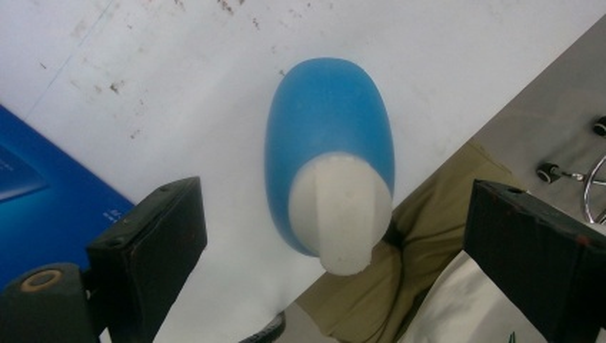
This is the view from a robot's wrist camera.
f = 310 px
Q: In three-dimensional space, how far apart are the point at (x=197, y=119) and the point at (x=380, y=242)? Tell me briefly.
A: About 38.5 centimeters, straight-line.
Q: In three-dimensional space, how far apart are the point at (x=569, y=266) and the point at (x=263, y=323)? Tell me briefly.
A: About 32.0 centimeters, straight-line.
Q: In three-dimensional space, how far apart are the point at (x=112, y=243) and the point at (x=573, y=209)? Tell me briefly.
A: About 145.5 centimeters, straight-line.
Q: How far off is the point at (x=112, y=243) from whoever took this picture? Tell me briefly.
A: 6.5 centimeters or so.
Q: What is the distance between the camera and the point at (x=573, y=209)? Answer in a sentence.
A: I'd estimate 110.5 centimeters.
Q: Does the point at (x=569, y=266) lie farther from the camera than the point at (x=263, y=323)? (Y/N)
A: N
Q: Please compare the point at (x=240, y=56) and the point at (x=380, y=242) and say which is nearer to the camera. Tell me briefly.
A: Closer: the point at (x=240, y=56)
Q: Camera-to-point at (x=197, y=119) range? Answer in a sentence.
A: It's roughly 27.3 centimeters from the lens.
